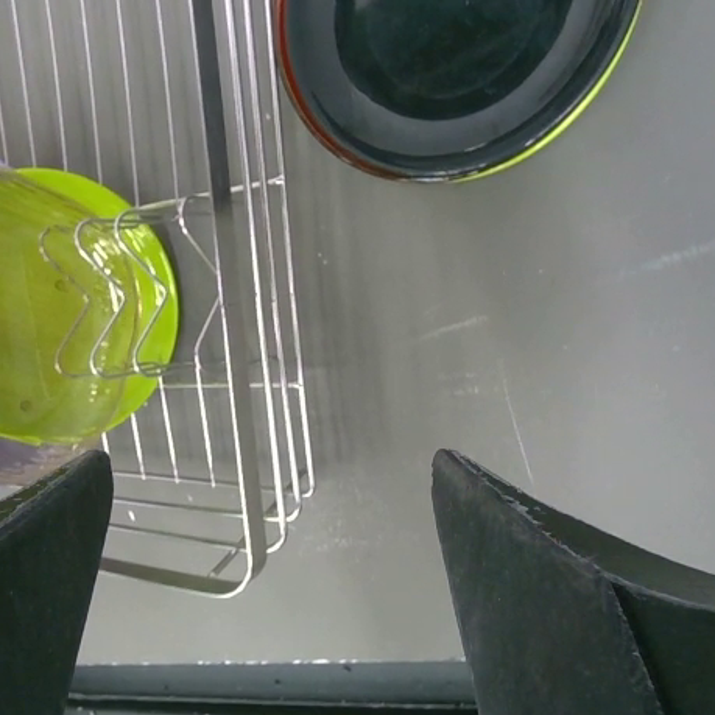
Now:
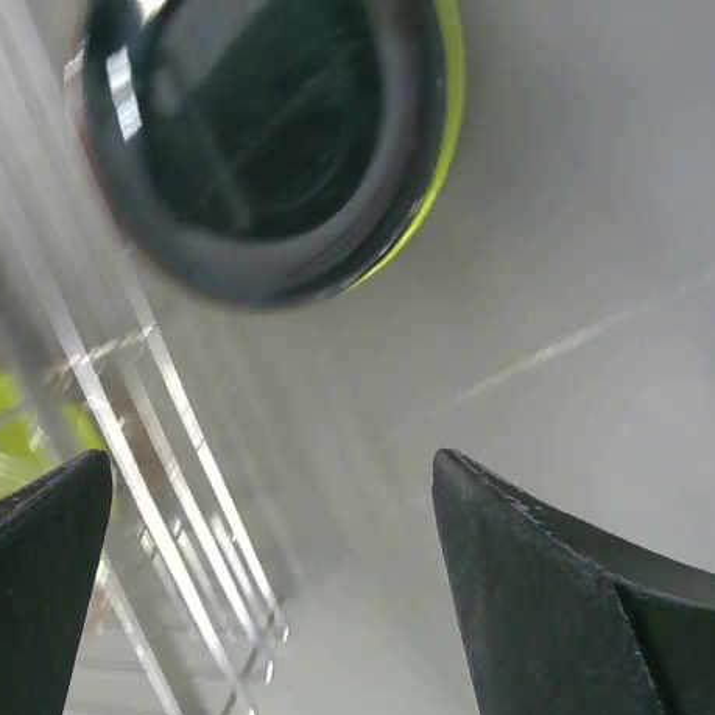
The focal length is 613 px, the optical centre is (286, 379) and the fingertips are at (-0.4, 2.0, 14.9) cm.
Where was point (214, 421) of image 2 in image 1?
[302, 284]
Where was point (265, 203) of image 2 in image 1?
[428, 85]
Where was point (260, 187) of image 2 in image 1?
[428, 71]
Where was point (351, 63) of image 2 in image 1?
out of view
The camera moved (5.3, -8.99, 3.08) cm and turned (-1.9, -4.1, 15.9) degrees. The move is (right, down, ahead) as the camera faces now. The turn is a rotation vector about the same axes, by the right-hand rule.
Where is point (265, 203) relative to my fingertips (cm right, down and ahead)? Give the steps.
Same point in image 1: (428, 85)
Lens distortion: small
Without the rotation = (428, 85) rotated by (1.9, 4.1, -15.9) degrees = (385, 20)
Parallax in y = 20 - 203 = -183 px
Pixels from centre = 20 - 379 = -359 px
Depth = (focal length · move down - pixels from centre · move ahead) / parallax = (613 · (-8.99) - (-359) · 3.08) / (-183) = (-5510.87 - (-1105.72)) / (-183) = -4405.15 / (-183) = 24.1 cm
Right of the camera = (x - centre x) · depth / focal length = (265 - 286) · 24.1 / 613 = -0.8 cm
Down from the camera = (y - centre y) · depth / focal length = (203 - 379) · 24.1 / 613 = -6.9 cm
Offset = (right, down, depth) - fingertips = (-0.8, -6.9, 24.1) - (-0.4, 2.0, 14.9) = (-0.4, -8.9, 9.2) cm
If I closed now, would that point be between the fingertips? no
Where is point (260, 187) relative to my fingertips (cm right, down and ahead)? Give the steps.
Same point in image 1: (428, 71)
Lens distortion: small
Without the rotation = (428, 71) rotated by (1.9, 4.1, -15.9) degrees = (381, 6)
Parallax in y = 6 - 187 = -181 px
Pixels from centre = 6 - 379 = -373 px
Depth = (focal length · move down - pixels from centre · move ahead) / parallax = (613 · (-8.99) - (-373) · 3.08) / (-181) = (-5510.87 - (-1148.84)) / (-181) = -4362.03 / (-181) = 24.1 cm
Right of the camera = (x - centre x) · depth / focal length = (260 - 286) · 24.1 / 613 = -1.0 cm
Down from the camera = (y - centre y) · depth / focal length = (187 - 379) · 24.1 / 613 = -7.5 cm
Offset = (right, down, depth) - fingertips = (-1.0, -7.5, 24.1) - (-0.4, 2.0, 14.9) = (-0.6, -9.5, 9.2) cm
If I closed now, would that point be between the fingertips? no
